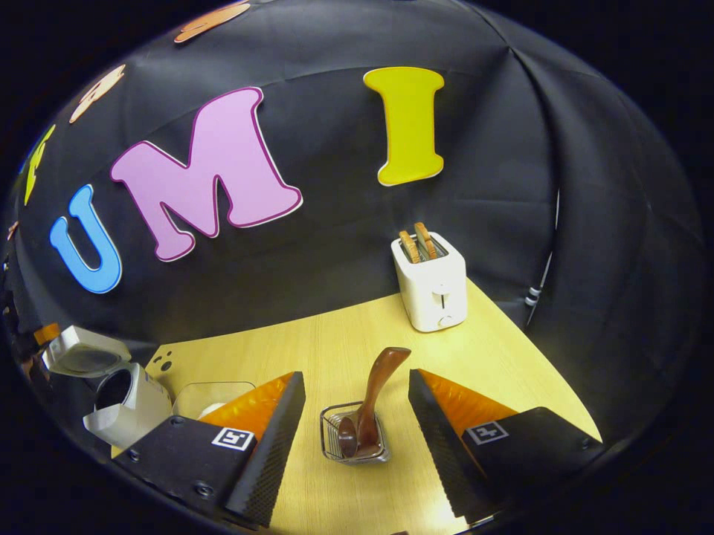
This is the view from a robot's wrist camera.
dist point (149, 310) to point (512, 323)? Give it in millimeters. 932 millimeters or so.
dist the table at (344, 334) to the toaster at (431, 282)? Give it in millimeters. 254 millimeters or so.
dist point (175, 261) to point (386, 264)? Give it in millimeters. 508 millimeters or so.
